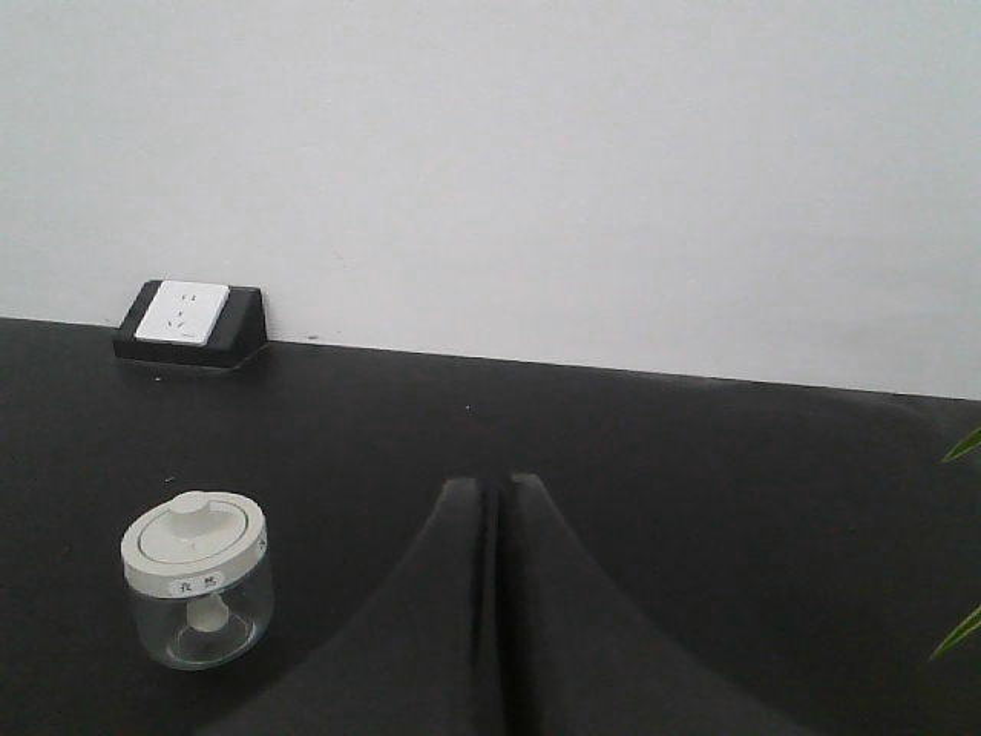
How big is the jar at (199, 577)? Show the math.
True size ~ 10.6 cm
Edge pixels: (187, 491), (212, 667)
Size in the image = sqrt((212 - 187)**2 + (667 - 491)**2) = 178 px
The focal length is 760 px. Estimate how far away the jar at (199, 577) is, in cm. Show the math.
Distance = focal length * true size / size in the image = 760 * 10.6 / 178 = 45.3 cm
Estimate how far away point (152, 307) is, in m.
0.884
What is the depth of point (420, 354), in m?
0.890
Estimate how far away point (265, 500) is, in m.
0.623
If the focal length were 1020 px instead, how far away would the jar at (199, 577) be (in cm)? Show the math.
Distance = focal length * true size / size in the image = 1020 * 10.6 / 178 = 60.7 cm
